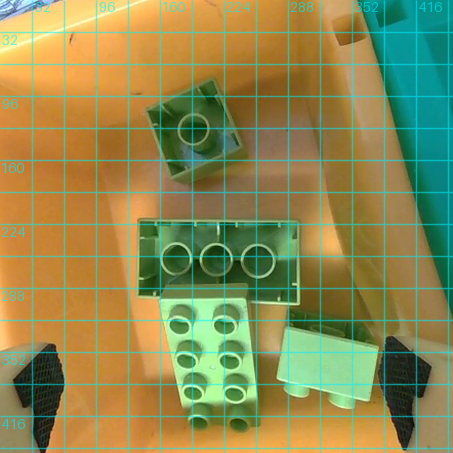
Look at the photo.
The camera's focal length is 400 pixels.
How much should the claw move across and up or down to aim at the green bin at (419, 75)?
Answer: right by 2.0 inches, up by 2.3 inches
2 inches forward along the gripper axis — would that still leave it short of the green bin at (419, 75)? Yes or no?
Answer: no
